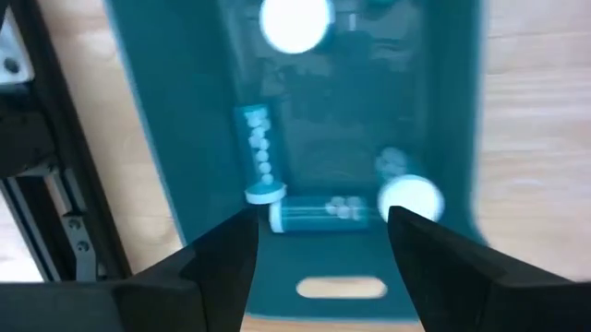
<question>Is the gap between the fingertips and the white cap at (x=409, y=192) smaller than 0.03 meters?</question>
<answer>No</answer>
